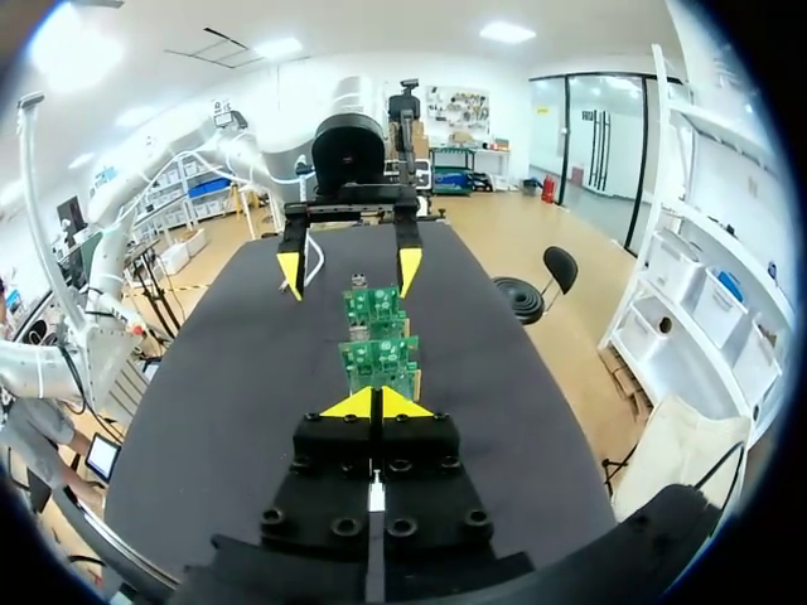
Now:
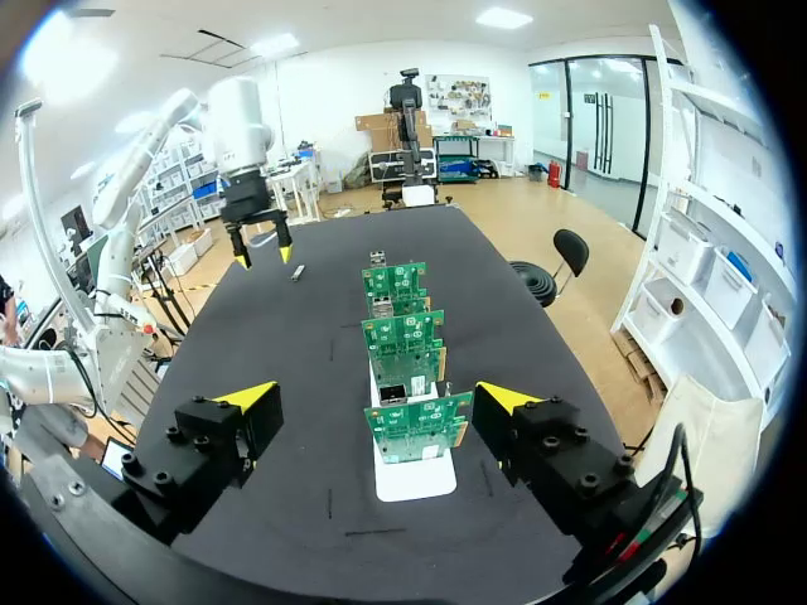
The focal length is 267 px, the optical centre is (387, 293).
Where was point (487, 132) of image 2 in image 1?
[483, 146]
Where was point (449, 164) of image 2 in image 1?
[444, 176]
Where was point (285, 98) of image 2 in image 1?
[285, 102]
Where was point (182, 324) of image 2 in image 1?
[171, 324]
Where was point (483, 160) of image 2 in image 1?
[478, 173]
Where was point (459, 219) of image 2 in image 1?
[448, 237]
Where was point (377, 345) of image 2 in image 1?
[354, 366]
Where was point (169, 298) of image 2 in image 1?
[159, 297]
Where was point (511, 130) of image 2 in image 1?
[507, 144]
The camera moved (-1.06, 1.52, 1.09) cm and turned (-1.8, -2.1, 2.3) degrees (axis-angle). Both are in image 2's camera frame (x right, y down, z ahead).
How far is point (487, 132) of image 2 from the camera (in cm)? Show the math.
In image 1: (483, 146)
Lens distortion: too large to triangulate
Depth ≈ 337.7 cm
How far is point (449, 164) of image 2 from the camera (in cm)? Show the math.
In image 1: (444, 176)
Lens distortion: too large to triangulate
Depth ≈ 332.2 cm
